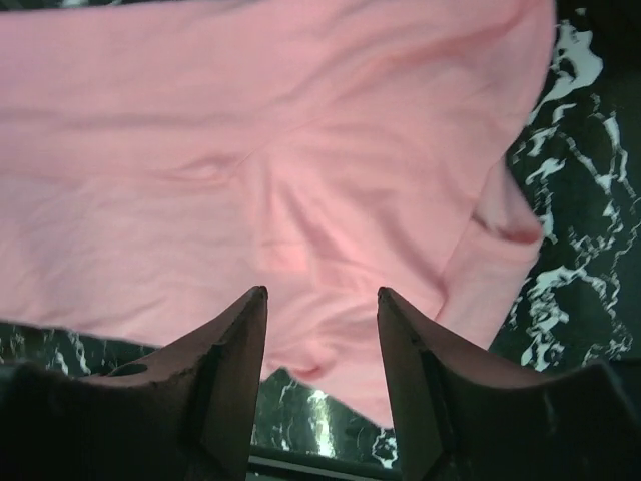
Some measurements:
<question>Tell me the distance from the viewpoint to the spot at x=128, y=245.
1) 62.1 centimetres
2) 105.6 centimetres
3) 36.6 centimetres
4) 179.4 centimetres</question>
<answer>3) 36.6 centimetres</answer>
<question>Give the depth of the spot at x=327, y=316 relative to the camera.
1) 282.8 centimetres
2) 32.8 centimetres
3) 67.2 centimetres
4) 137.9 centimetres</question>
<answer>2) 32.8 centimetres</answer>
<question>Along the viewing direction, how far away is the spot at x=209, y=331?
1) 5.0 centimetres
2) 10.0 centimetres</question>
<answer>2) 10.0 centimetres</answer>
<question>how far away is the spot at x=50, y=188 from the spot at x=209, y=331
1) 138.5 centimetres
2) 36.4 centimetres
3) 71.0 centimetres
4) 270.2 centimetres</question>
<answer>2) 36.4 centimetres</answer>
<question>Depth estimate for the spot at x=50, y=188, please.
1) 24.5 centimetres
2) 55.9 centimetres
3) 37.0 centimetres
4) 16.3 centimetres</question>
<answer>3) 37.0 centimetres</answer>
